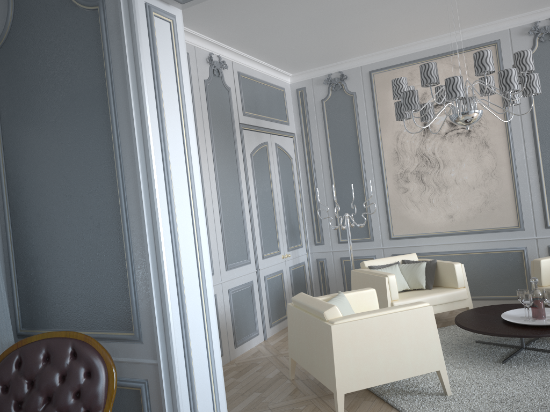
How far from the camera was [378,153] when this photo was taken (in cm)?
515

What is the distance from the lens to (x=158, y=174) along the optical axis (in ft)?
6.36

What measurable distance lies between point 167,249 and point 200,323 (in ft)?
1.24

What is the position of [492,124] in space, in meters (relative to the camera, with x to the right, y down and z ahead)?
(2.11, -0.71, 4.62)

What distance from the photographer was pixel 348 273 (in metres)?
5.37

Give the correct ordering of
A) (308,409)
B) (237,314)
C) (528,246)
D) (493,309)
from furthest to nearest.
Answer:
(528,246)
(237,314)
(493,309)
(308,409)

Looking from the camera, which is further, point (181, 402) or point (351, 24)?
point (351, 24)

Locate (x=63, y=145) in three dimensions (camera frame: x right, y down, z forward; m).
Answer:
(-0.95, -0.24, 2.14)

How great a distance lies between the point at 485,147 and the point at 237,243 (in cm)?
259

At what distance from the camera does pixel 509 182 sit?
4566 millimetres

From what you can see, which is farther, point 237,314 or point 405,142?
point 405,142

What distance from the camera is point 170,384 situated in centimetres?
191

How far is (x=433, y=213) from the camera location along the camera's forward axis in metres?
4.91

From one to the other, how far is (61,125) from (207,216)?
1.85 meters

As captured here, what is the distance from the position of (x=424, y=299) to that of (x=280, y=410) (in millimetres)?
1744

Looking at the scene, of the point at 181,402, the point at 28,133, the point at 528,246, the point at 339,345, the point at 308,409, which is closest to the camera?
the point at 181,402

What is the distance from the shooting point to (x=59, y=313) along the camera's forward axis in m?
2.19

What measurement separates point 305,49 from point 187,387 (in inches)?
142

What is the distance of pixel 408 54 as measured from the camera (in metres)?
4.97

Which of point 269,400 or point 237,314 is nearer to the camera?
point 269,400

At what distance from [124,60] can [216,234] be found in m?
2.24

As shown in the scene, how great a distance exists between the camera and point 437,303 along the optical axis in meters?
4.07

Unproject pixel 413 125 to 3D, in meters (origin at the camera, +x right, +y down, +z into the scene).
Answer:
(1.44, -0.75, 4.97)
